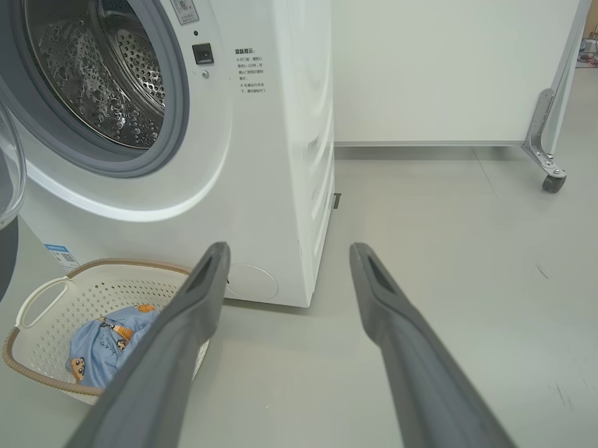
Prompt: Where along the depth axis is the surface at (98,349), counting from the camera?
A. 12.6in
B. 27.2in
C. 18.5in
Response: C. 18.5in

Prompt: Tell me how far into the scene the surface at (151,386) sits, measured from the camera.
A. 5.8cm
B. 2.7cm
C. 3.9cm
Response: A. 5.8cm

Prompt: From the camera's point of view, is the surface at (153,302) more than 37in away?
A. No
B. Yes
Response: A. No

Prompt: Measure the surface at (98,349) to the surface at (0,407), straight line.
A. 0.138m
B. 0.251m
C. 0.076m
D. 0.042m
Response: B. 0.251m

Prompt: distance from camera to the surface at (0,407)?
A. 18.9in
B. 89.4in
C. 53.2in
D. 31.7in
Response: A. 18.9in

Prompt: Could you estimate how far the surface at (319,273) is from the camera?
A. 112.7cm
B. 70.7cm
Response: B. 70.7cm

